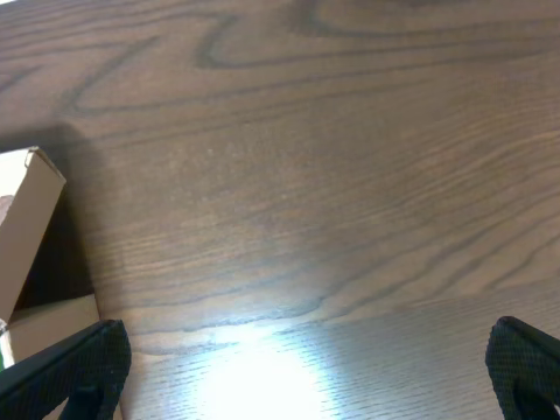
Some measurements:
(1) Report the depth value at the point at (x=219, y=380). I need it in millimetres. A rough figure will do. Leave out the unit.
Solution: 349
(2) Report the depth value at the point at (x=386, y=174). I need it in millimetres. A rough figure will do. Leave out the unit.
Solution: 327
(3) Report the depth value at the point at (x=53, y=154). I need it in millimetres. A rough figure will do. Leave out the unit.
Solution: 364
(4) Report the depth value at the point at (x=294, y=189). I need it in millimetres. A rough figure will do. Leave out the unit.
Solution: 337
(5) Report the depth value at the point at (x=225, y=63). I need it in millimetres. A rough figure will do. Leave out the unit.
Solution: 342
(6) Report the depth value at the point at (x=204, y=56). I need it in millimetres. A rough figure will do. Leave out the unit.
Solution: 344
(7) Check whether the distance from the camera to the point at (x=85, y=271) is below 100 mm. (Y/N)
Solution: N.
